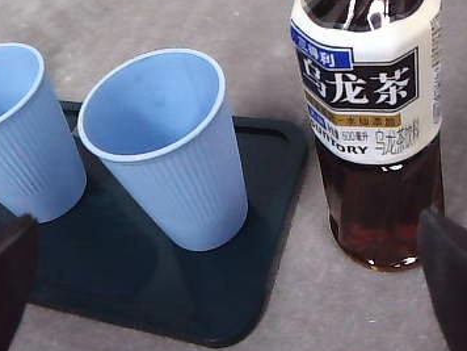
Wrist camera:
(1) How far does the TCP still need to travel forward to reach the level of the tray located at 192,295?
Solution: 175 mm
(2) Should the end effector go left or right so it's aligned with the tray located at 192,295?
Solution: left
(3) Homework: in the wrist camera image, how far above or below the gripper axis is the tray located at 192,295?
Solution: down by 165 mm
